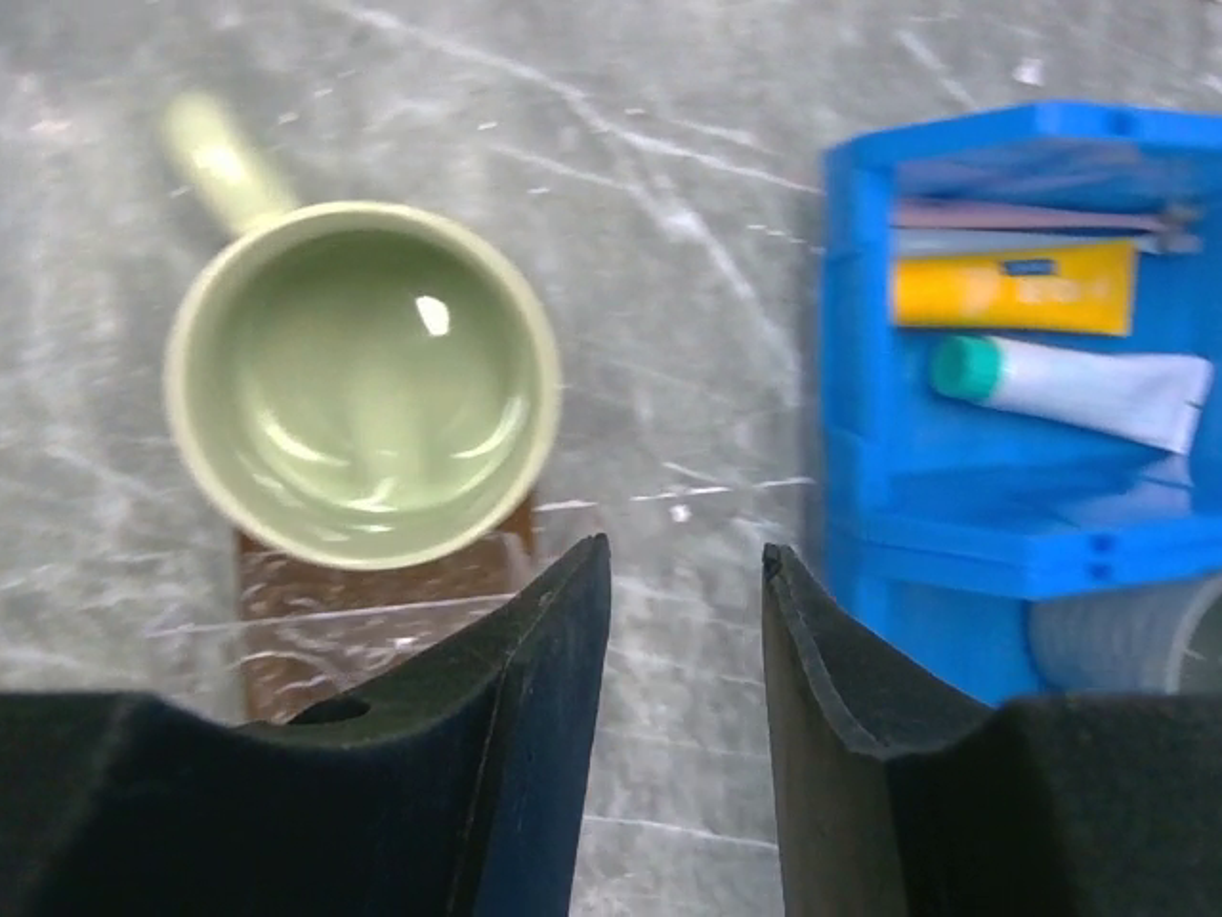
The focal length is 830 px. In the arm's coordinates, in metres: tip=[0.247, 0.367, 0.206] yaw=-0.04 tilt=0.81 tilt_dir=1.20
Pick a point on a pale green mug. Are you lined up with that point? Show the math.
Pale green mug: pixel (363, 348)
Spot straight below the gripper: (549, 448)
Error right in the image ~ -0.065 m
Error up in the image ~ 0.040 m
Image right, in the arm's axes = (cos(yaw), sin(yaw)) = (cos(-0.04), sin(-0.04)) = (0.999, -0.040)
Image up, in the arm's axes = (-sin(yaw), cos(yaw)) = (0.040, 0.999)
Move = error right * image right + error up * image up = -0.065 * (0.999, -0.040) + 0.040 * (0.040, 0.999) = (-0.063, 0.043) m
New position = tip + move = (0.247, 0.367) + (-0.063, 0.043) = (0.184, 0.410) m
Distance to move = sqrt((-0.063)**2 + 0.043**2) = 0.076 m
Lined up (within 0.02 m)? 0.076 >= 0.02, so no
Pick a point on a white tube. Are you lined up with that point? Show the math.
White tube: pixel (1129, 396)
Spot straight below the gripper: (549, 448)
Error right in the image ~ 0.274 m
Error up in the image ~ 0.017 m
Image right, in the arm's axes = (cos(yaw), sin(yaw)) = (cos(-0.04), sin(-0.04)) = (0.999, -0.040)
Image up, in the arm's axes = (-sin(yaw), cos(yaw)) = (0.040, 0.999)
Move = error right * image right + error up * image up = 0.274 * (0.999, -0.040) + 0.017 * (0.040, 0.999) = (0.274, 0.006) m
New position = tip + move = (0.247, 0.367) + (0.274, 0.006) = (0.521, 0.373) m
Distance to move = sqrt(0.274**2 + 0.006**2) = 0.274 m
Lined up (within 0.02 m)? 0.274 >= 0.02, so no
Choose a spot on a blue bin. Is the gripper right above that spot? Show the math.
Blue bin: pixel (999, 511)
Spot straight below the gripper: (549, 448)
Error right in the image ~ 0.163 m
Error up in the image ~ -0.023 m
Image right, in the arm's axes = (cos(yaw), sin(yaw)) = (cos(-0.04), sin(-0.04)) = (0.999, -0.040)
Image up, in the arm's axes = (-sin(yaw), cos(yaw)) = (0.040, 0.999)
Move = error right * image right + error up * image up = 0.163 * (0.999, -0.040) + (-0.023) * (0.040, 0.999) = (0.162, -0.029) m
New position = tip + move = (0.247, 0.367) + (0.162, -0.029) = (0.409, 0.338) m
Distance to move = sqrt(0.162**2 + (-0.029)**2) = 0.165 m
Lined up (within 0.02 m)? 0.165 >= 0.02, so no
